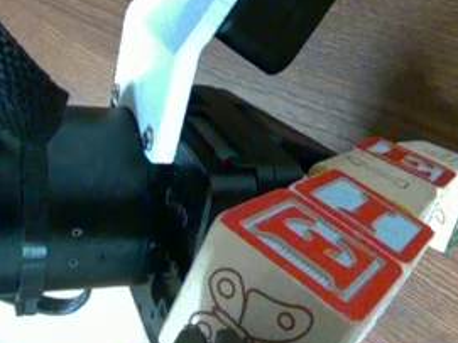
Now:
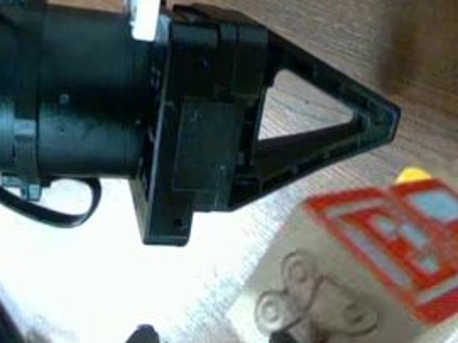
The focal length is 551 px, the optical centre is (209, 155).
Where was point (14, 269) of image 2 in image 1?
out of view
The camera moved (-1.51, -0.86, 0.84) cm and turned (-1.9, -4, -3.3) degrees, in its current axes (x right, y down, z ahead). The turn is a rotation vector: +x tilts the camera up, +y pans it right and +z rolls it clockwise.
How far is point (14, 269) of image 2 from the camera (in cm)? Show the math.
Match in image 1: out of view, so can't triangulate
Depth by eye: about 49.6 cm
